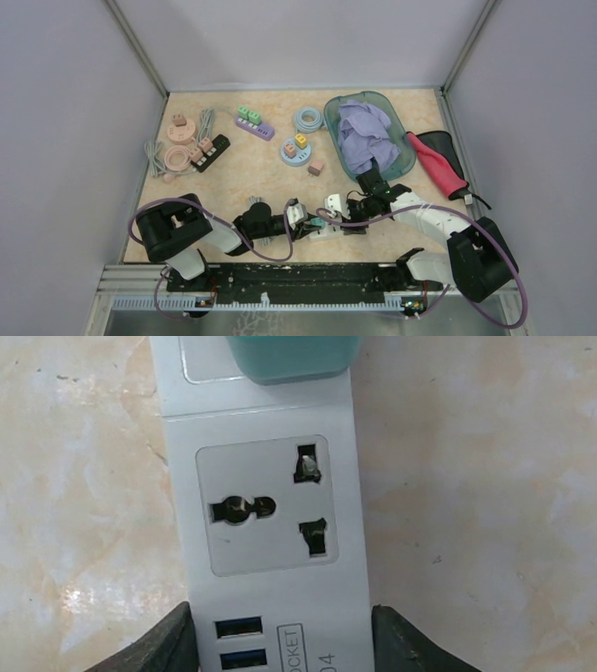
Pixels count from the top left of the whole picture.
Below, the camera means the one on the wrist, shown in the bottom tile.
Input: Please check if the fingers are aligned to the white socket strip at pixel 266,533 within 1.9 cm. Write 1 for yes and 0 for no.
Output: 0
